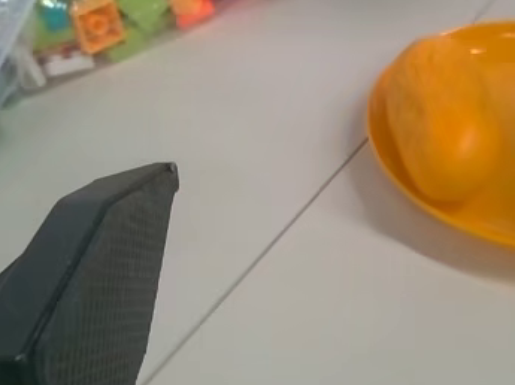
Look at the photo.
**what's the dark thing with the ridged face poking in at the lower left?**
a gripper finger

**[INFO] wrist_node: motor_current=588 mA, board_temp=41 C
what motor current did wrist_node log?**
It logged a motor current of 588 mA.

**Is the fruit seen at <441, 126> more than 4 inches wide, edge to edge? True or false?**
False

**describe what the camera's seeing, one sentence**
A white tabletop with a seam across it, a yellow-orange dish holding an orange fruit-like item on the right, a clear bag of colorful toy bricks at the top left, and a black gripper finger at the lower left.

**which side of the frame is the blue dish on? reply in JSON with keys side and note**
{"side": "right", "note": "the dish is yellow-orange, not blue"}

